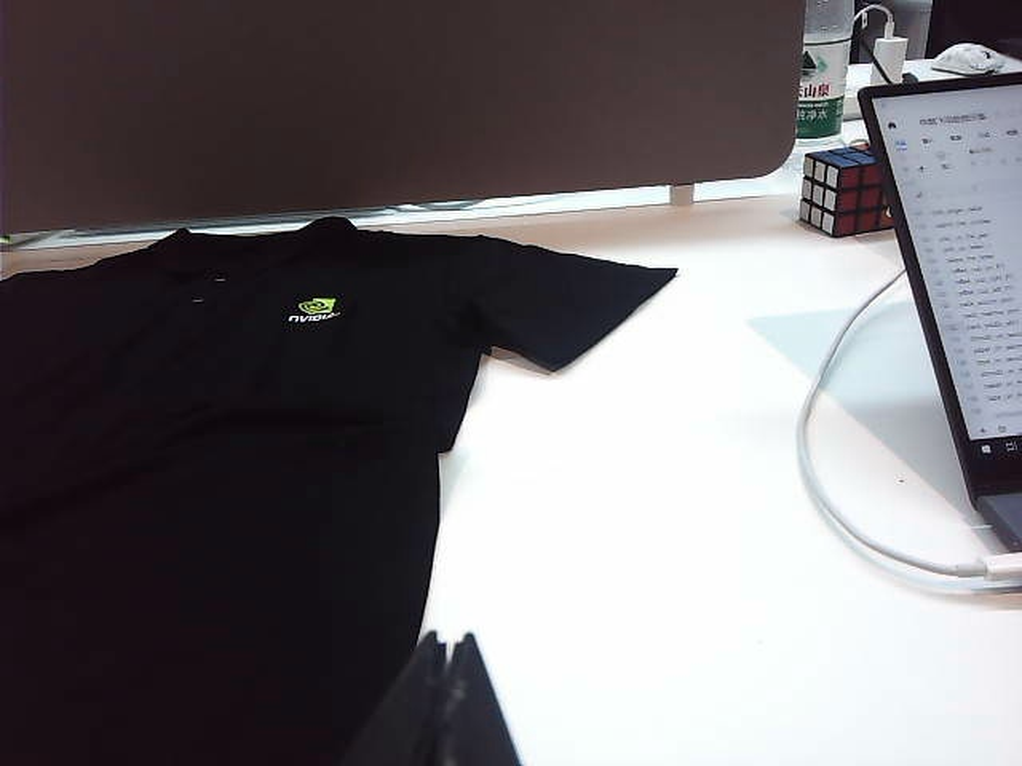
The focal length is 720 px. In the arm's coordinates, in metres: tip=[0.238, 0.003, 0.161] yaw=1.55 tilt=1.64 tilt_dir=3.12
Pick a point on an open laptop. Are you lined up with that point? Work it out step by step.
Open laptop: at (958, 272)
Where the gripper would land if lowered straight down: below the picture
Error right in the picture ≈ 0.200 m
Error up in the picture ≈ 0.253 m
Picture right, in the arm's axes = (cos(yaw), sin(yaw)) = (cos(1.55), sin(1.55)) = (0.021, 1.000)
Picture up, in the arm's axes = (-sin(yaw), cos(yaw)) = (-1.000, 0.021)
Move = error right × picture right + error up × picture up = 0.200 × (0.021, 1.000) + 0.253 × (-1.000, 0.021) = (-0.249, 0.205) m
New position = tip + move = (0.238, 0.003) + (-0.249, 0.205) = (-0.011, 0.208) m
Length of the move = √((-0.249)² + 0.205²) = 0.323 m
Lined up (within 0.02 m)? 0.323 ≥ 0.02, so no
